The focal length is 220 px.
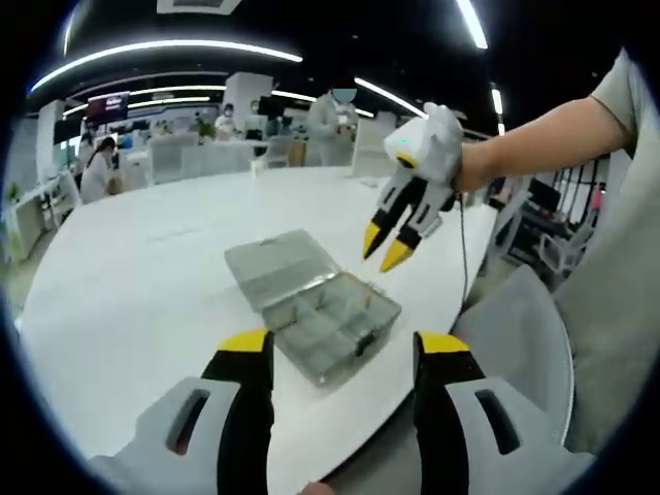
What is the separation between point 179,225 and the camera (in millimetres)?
496

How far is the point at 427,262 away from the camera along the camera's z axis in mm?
529

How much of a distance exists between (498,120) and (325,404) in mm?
5929

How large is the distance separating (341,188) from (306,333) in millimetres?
853

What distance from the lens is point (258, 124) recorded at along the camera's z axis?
3.50 m

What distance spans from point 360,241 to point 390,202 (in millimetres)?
306

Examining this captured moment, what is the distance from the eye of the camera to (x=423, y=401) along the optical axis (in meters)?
0.06

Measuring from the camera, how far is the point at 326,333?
0.854 ft

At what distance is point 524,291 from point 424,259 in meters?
0.32

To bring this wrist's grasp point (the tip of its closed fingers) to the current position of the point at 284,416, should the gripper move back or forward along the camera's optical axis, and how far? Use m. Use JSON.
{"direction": "forward", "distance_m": 0.054}

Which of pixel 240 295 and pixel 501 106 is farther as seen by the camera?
pixel 501 106

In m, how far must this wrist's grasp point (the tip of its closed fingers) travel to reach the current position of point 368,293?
0.22

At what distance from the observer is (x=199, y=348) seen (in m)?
0.23

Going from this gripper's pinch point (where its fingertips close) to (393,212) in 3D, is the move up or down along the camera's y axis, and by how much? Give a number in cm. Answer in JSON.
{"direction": "up", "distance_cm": 8.5}

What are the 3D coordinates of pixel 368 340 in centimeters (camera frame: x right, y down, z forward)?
(3.7, 12.7, 25.4)

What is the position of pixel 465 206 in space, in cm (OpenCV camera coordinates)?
(79.2, -20.8, 120.5)

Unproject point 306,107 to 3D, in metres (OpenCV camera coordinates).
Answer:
(-0.719, -2.903, 4.156)

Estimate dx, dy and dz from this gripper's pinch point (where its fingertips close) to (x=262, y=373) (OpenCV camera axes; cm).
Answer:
(-2.8, 0.2, -5.4)

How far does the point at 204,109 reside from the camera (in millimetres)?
3598

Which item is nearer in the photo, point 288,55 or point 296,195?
point 296,195

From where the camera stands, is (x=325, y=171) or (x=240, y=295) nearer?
(x=240, y=295)

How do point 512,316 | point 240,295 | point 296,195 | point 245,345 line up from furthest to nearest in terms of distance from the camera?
point 296,195 > point 240,295 > point 512,316 > point 245,345

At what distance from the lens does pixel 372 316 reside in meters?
0.34

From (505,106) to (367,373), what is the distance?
5.36 metres

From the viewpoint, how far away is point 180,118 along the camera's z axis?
3.35 metres

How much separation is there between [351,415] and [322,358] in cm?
8.9

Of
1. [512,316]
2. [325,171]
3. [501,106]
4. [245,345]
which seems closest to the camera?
[245,345]
